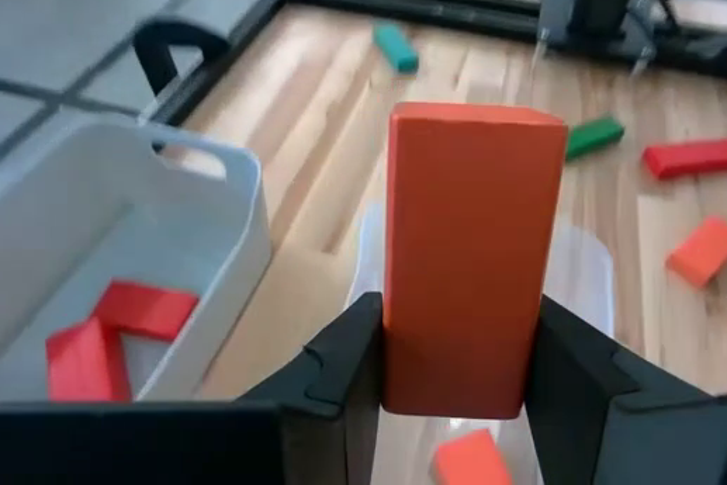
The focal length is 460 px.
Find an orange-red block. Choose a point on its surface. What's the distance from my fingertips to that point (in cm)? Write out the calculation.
Where the fingertips would meet: pixel (450, 315), depth ≈ 11.0 cm
Orange-red block: pixel (468, 253), depth ≈ 8.1 cm
Ahead = object depth − fingertip depth = 8.1 − 11.0 = -2.9 cm
Right of the fingertips ≈ 0.1 cm
Down from the fingertips ≈ -1.6 cm
Straight-line distance = √(ahead² + right² + down²) = √((-2.9)² + 0.1² + (-1.6)²) = 3.3 cm
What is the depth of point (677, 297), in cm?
32.7
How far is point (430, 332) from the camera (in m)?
0.087
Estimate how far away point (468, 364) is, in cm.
8.9
